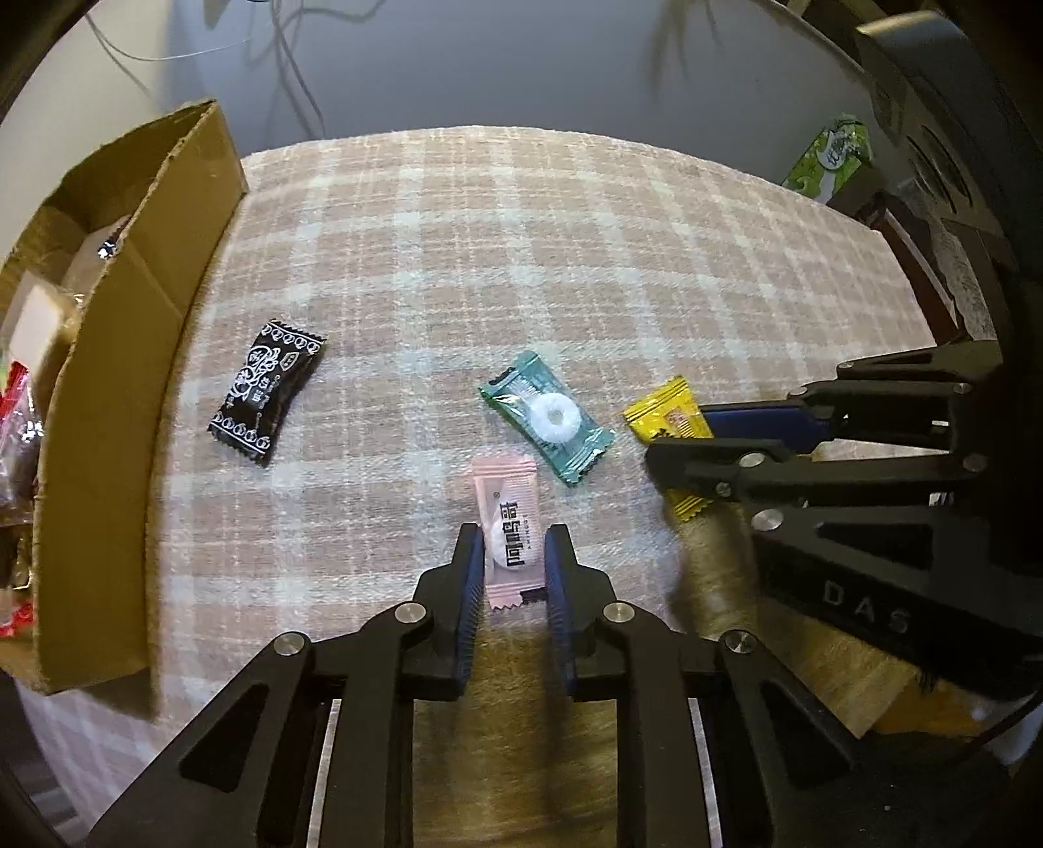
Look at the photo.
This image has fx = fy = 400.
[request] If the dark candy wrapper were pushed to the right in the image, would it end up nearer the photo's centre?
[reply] yes
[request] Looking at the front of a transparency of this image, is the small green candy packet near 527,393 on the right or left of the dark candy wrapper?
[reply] right
